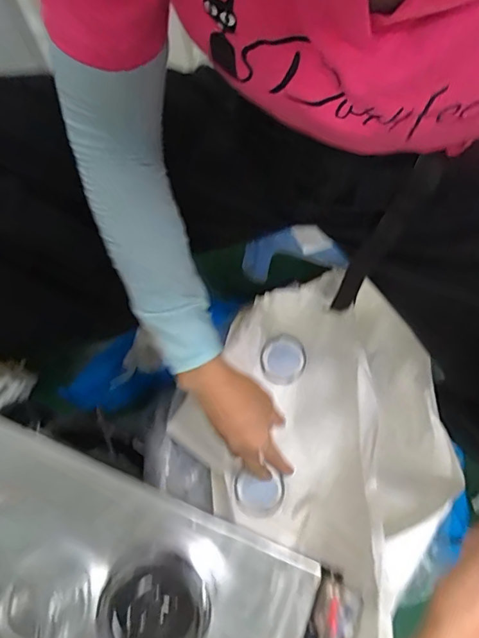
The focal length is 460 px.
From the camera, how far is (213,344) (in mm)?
399

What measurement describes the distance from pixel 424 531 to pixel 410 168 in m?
0.35

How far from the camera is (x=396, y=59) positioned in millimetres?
226

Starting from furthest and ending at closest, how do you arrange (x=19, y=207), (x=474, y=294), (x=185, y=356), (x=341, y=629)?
(x=19, y=207), (x=474, y=294), (x=185, y=356), (x=341, y=629)

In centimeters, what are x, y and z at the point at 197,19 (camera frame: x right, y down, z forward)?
(-2.3, -16.7, 25.3)

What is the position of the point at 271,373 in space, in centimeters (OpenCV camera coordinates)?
(4.8, 8.0, 67.3)

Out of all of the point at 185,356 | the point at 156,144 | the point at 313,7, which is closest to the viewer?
the point at 313,7

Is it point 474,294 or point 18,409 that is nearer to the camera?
point 474,294

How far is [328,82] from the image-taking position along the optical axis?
258 mm

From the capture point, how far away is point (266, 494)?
61.1cm

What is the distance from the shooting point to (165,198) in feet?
1.24

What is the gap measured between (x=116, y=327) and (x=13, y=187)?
0.28 meters

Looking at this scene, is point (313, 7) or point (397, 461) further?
point (397, 461)

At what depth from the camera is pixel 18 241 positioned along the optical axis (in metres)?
0.53

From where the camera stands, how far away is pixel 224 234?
484 millimetres

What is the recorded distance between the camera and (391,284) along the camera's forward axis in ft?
1.67

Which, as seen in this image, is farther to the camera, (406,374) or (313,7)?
(406,374)

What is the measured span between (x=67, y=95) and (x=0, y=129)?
0.20m

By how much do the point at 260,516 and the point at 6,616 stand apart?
35.8 centimetres

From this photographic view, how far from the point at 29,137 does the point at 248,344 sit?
1.152 feet

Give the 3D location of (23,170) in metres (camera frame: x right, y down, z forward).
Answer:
(-0.238, -0.164, 0.501)

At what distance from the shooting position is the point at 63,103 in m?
0.32

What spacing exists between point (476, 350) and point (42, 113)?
0.53 m
